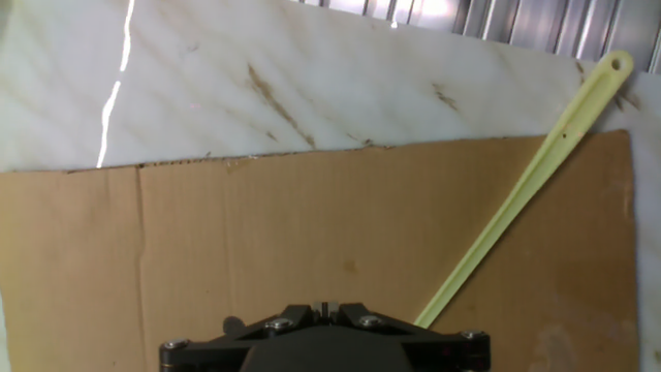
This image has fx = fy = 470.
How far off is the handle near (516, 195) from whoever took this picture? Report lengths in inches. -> 15.5 inches
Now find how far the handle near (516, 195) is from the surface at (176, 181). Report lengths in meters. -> 0.301 meters
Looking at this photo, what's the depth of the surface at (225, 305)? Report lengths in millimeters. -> 429 millimeters
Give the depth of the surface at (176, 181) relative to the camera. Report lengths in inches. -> 16.9 inches
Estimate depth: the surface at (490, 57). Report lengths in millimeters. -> 401 millimeters
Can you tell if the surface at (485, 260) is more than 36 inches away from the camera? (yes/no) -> no
